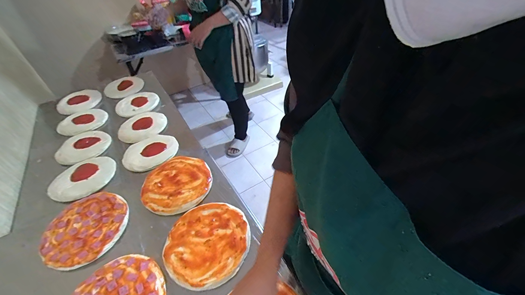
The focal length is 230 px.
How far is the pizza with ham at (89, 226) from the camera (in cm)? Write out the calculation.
Edge pixels: (44, 264), (124, 198)
True size ≈ 26.7 cm
Apparent size = √((124 - 44)² + (264 - 198)²) = 104 px
Distance = focal length × true size / apparent size = 230 × 26.7 / 104 = 59.0 cm
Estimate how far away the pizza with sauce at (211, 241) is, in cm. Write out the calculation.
Edge pixels: (206, 203), (206, 290)
True size ≈ 21.1 cm
Apparent size = 290 - 203 = 87 px
Distance = focal length × true size / apparent size = 230 × 21.1 / 87 = 55.8 cm
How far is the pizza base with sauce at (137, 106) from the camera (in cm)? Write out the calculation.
Edge pixels: (115, 110), (159, 97)
True size ≈ 22.7 cm
Apparent size = √((159 - 115)² + (110 - 97)²) = 46 px
Distance = focal length × true size / apparent size = 230 × 22.7 / 46 = 113.5 cm
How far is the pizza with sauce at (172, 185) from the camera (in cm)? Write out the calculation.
Edge pixels: (141, 186), (211, 186)
True size ≈ 20.6 cm
Apparent size = 211 - 141 = 70 px
Distance = focal length × true size / apparent size = 230 × 20.6 / 70 = 67.7 cm
